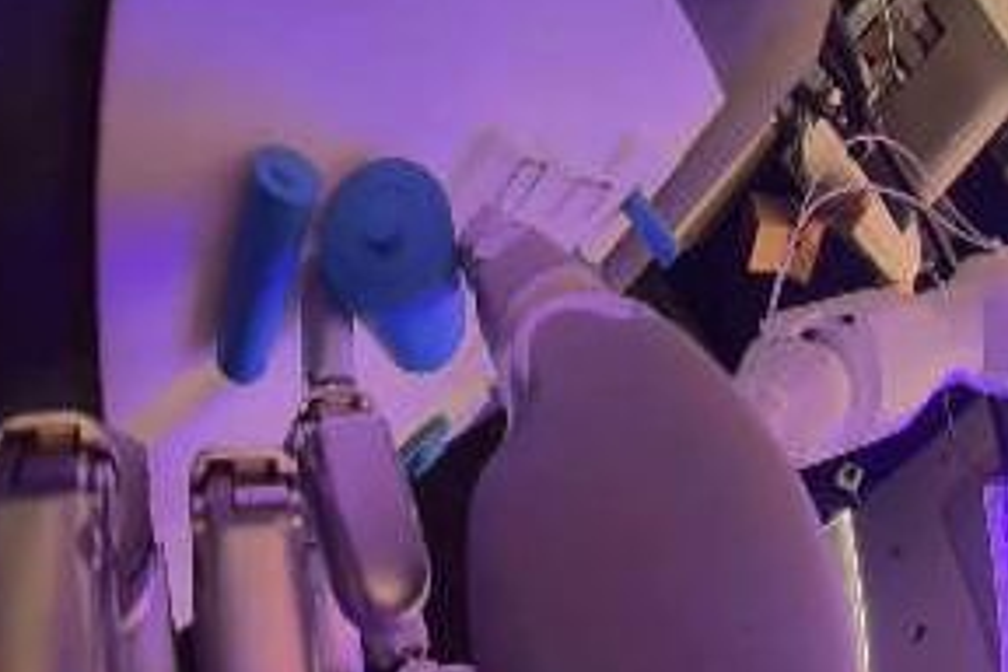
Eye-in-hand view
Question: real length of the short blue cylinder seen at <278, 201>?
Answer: 4.8 cm.

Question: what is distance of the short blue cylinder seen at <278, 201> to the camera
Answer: 8.1 cm.

